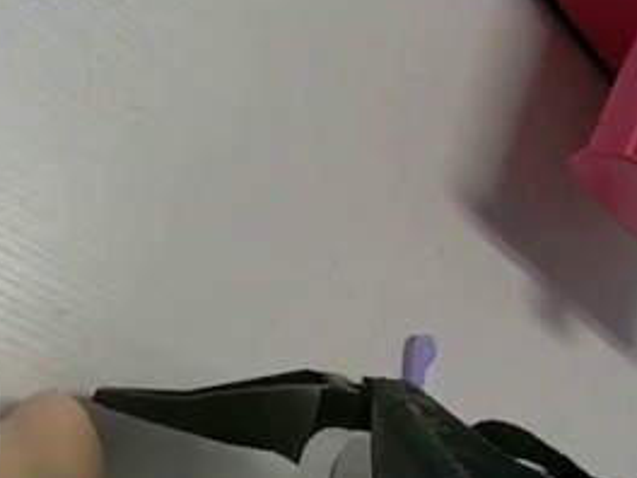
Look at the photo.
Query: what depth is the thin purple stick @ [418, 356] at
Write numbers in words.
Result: seventeen inches
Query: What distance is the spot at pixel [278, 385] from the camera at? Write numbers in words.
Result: ten inches
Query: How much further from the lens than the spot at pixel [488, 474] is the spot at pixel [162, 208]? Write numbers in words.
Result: ten inches
